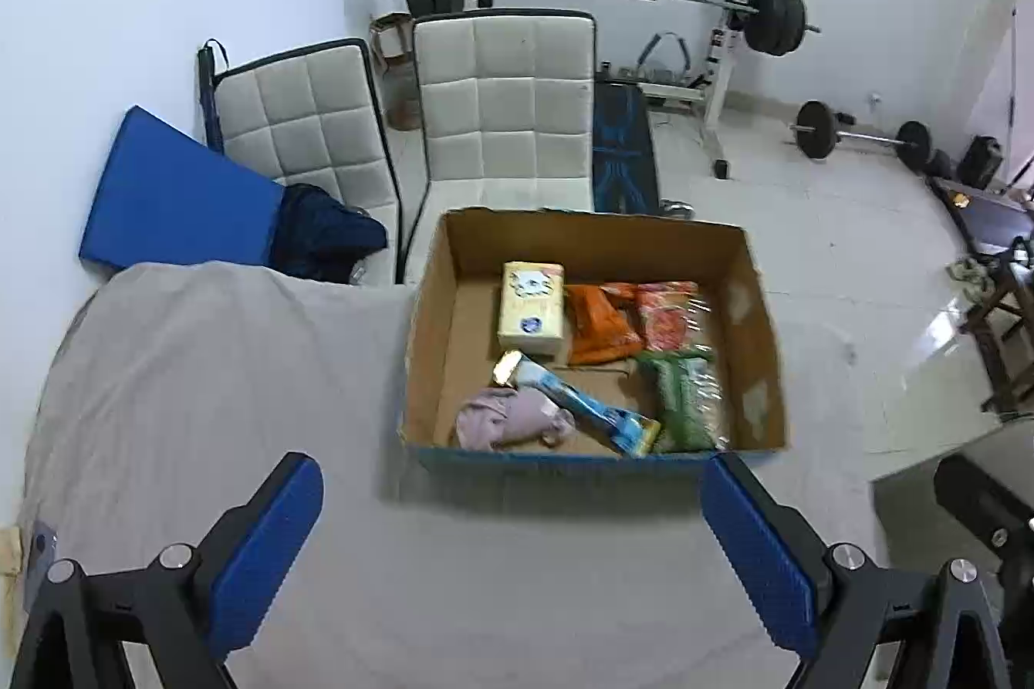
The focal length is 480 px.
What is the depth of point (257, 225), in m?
0.892
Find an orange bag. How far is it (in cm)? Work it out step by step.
Pixel: (606, 335)
Endpoints: (602, 288), (606, 362)
Apparent size = sqrt((606 - 602)^2 + (362 - 288)^2) = 74 px
Actual size: about 7.9 cm
Distance = focal length * actual size / apparent size = 480 * 7.9 / 74 = 51.2 cm
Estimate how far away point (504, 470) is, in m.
0.422
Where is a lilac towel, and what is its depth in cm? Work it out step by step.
Pixel: (498, 415)
Endpoints: (455, 420), (571, 414)
Apparent size = sqrt((571 - 455)^2 + (420 - 414)^2) = 116 px
Actual size: about 11.0 cm
Distance = focal length * actual size / apparent size = 480 * 11.0 / 116 = 45.5 cm
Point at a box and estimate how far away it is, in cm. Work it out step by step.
Pixel: (528, 325)
Endpoints: (529, 355), (536, 263)
Apparent size = sqrt((536 - 529)^2 + (355 - 263)^2) = 92 px
Actual size: about 10.1 cm
Distance = focal length * actual size / apparent size = 480 * 10.1 / 92 = 52.7 cm
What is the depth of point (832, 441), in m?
0.441
